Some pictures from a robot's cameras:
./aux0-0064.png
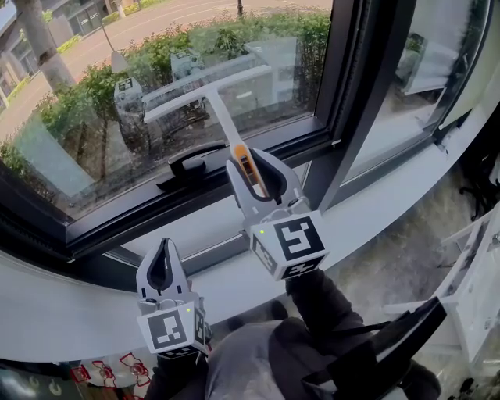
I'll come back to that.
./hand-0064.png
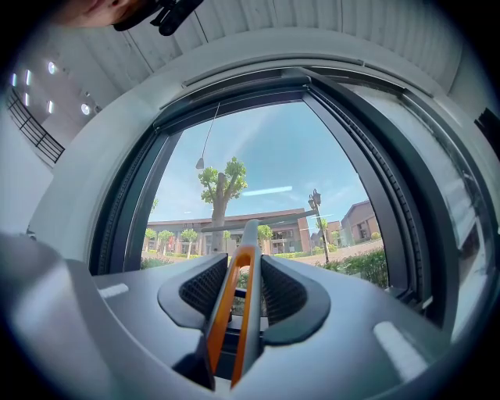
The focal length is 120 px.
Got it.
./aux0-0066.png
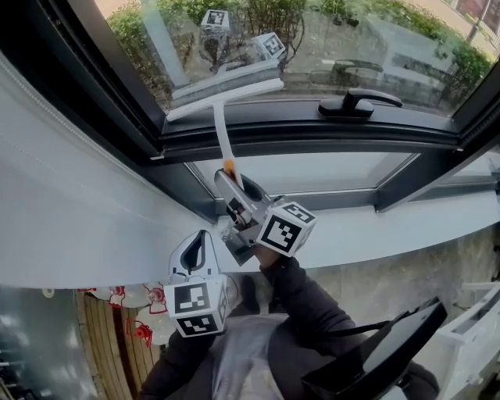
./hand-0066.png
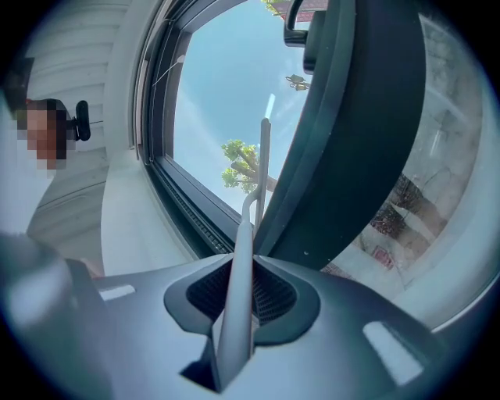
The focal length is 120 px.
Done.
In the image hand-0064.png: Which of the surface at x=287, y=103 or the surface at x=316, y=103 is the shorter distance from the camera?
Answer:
surface at x=316, y=103
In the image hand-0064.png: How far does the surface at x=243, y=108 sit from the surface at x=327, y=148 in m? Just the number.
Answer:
0.418
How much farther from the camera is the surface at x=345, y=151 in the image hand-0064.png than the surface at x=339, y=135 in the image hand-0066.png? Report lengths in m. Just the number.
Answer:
0.200
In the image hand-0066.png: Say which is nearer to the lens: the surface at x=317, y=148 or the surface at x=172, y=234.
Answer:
surface at x=317, y=148
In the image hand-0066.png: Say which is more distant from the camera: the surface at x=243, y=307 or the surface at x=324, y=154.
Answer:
surface at x=324, y=154
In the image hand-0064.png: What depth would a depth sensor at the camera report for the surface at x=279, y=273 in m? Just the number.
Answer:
0.066
